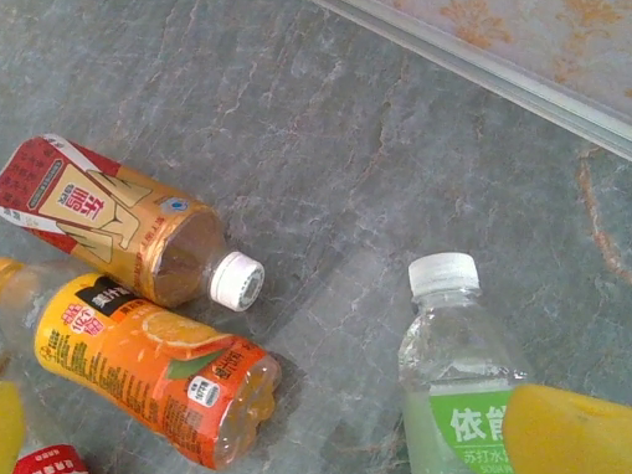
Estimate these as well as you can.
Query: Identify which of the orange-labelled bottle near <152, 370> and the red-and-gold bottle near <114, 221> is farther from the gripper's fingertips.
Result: red-and-gold bottle
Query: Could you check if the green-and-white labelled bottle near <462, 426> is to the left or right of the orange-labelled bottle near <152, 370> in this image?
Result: right
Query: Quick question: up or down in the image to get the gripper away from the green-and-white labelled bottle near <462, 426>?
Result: up
